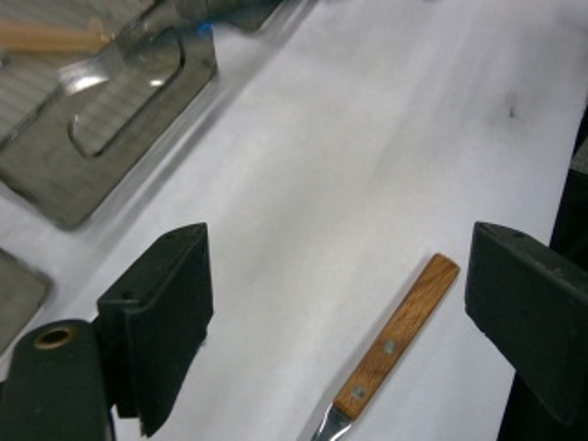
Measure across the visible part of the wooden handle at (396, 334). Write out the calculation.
Actual span ≈ 9.6 cm
Edge pixels: (343, 412), (449, 259)
Apparent span = sqrt((449 - 343)^2 + (412 - 259)^2) = 186 px
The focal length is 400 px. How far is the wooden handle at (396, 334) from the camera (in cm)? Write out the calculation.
Distance from the camera = focal length * actual span / apparent span = 400 * 9.6 / 186 = 20.6 cm
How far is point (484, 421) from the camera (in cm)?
19.3
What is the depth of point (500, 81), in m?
0.292
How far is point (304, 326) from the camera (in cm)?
20.9
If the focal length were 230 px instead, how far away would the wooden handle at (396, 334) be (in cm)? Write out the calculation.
Distance from the camera = focal length * actual span / apparent span = 230 * 9.6 / 186 = 11.9 cm
